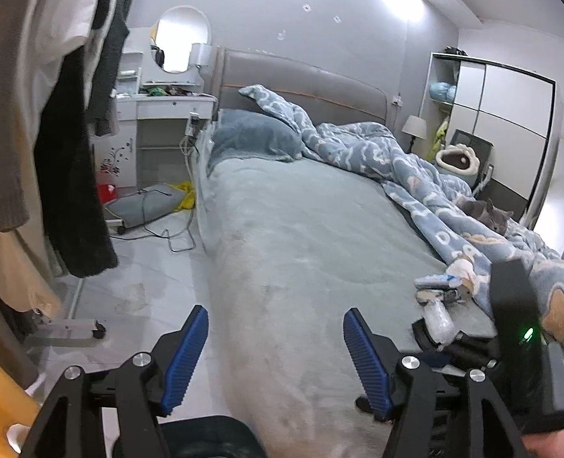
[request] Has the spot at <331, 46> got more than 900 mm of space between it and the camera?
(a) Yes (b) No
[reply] a
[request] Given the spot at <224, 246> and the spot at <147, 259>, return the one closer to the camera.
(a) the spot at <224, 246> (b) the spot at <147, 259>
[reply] a
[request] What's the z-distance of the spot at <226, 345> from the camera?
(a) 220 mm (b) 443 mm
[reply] b
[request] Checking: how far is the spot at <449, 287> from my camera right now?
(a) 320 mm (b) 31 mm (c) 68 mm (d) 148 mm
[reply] a
